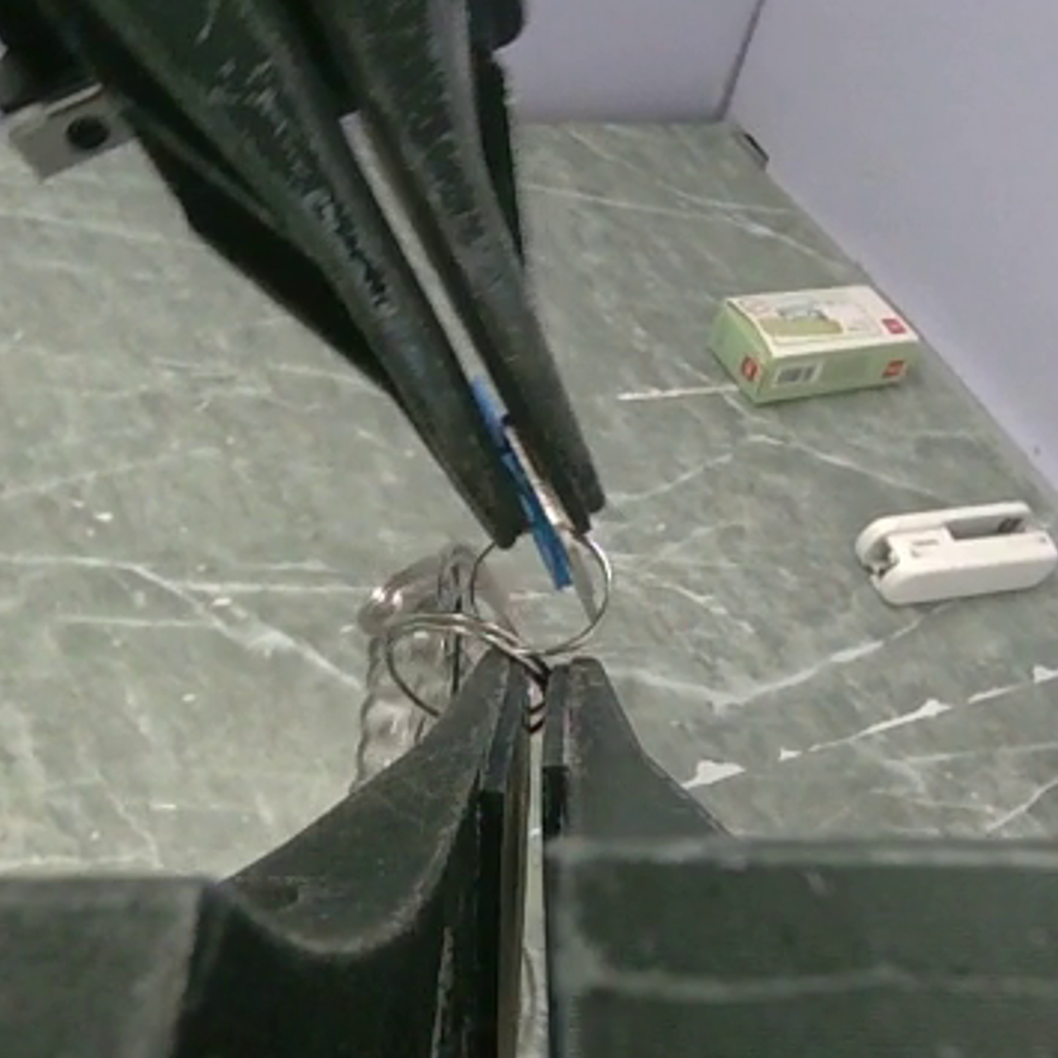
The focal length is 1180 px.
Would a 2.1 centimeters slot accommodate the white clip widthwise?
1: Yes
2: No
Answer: 2
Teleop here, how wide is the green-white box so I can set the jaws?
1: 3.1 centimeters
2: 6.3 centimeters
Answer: 2
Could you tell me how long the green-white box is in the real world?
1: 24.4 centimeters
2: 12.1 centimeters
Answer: 2
